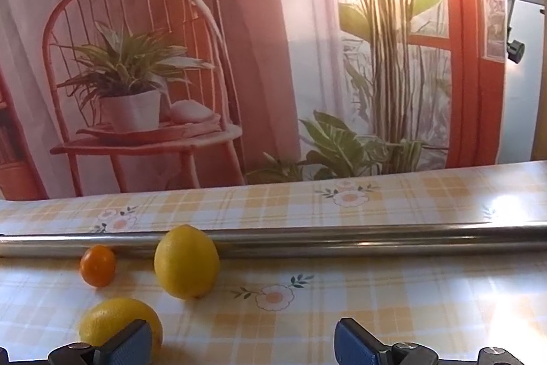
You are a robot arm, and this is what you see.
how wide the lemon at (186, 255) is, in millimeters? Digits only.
53

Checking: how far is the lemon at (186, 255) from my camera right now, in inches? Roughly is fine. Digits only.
12

